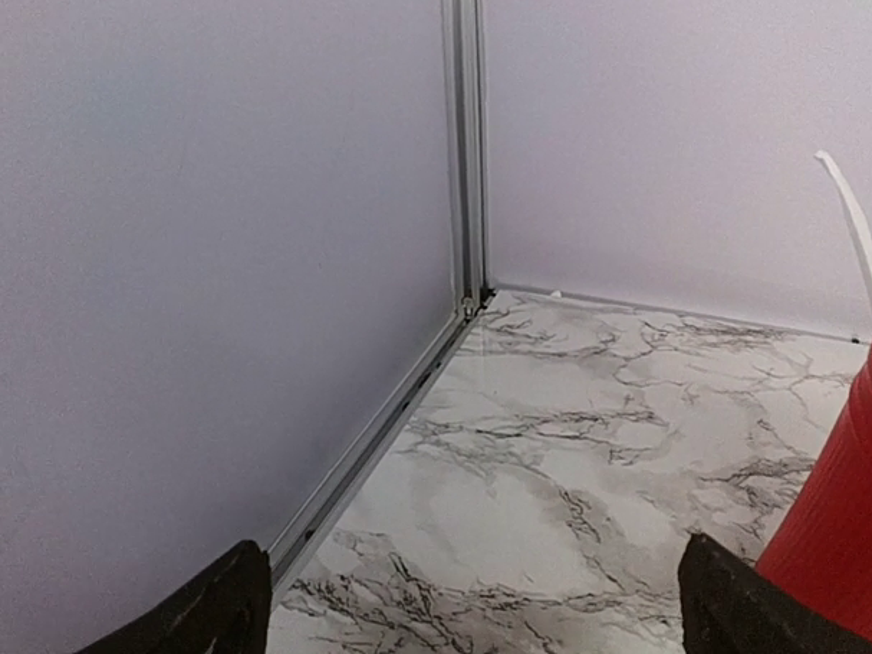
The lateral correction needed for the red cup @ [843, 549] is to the right.
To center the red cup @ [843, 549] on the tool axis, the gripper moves 12 cm to the right and 3 cm down.
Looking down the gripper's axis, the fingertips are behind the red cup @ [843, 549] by 1 cm.
